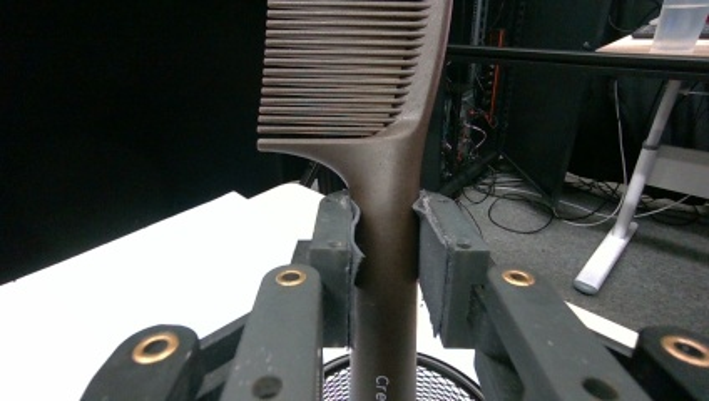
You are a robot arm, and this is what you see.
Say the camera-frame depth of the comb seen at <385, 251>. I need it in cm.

About 9.6 cm

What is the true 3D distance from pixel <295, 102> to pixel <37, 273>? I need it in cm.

About 42.5 cm

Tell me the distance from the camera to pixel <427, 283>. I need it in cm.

About 9.0 cm

